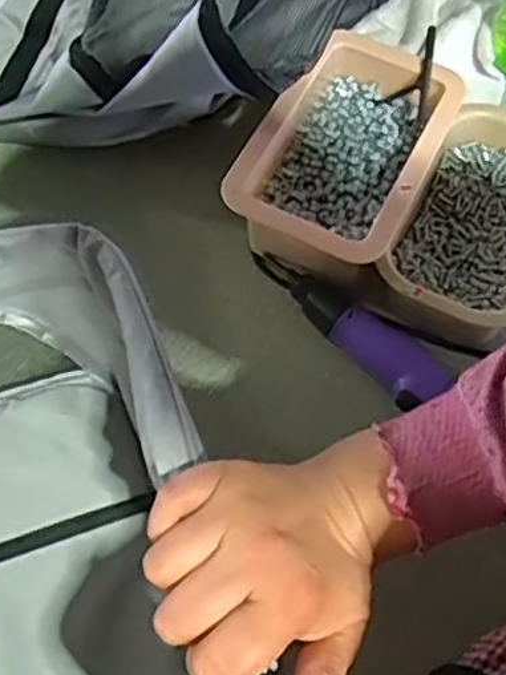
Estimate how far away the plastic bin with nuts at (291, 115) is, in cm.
67.0
